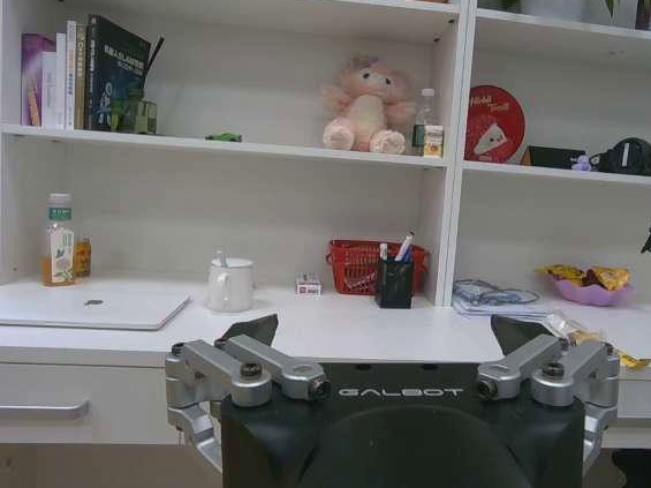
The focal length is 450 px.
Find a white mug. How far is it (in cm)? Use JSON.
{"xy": [228, 284], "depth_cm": 89.3}
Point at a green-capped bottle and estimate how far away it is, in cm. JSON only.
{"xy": [58, 242], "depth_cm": 98.3}
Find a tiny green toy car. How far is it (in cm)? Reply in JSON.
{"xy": [225, 136], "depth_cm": 104.3}
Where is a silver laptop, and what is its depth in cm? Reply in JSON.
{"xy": [93, 307], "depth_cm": 83.0}
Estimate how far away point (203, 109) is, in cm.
120.7
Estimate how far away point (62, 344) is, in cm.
67.5
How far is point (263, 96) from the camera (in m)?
1.219
